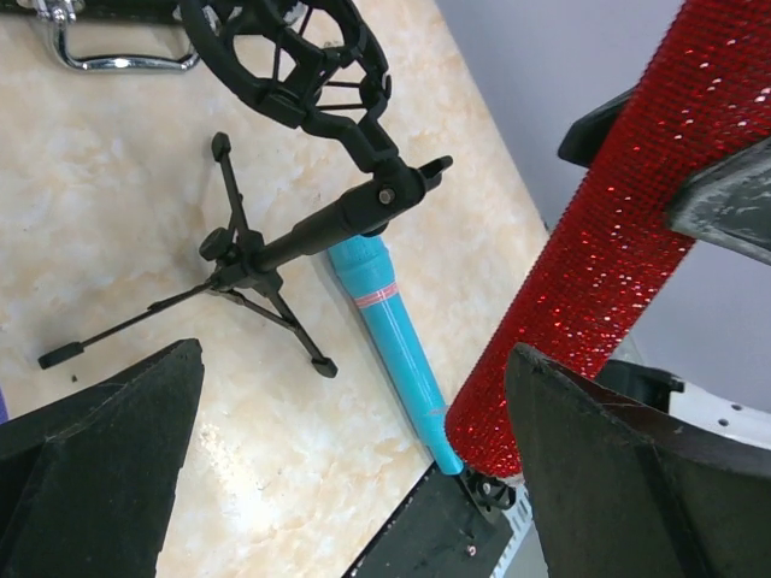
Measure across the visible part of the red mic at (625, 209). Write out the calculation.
Physical size ≈ 3.7 cm
Endpoints: (584, 178), (684, 254)
Size in the image = √((684 − 584)² + (254 − 178)²) = 126 px
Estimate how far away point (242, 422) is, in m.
0.355
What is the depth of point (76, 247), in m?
0.313
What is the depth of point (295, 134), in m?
0.439
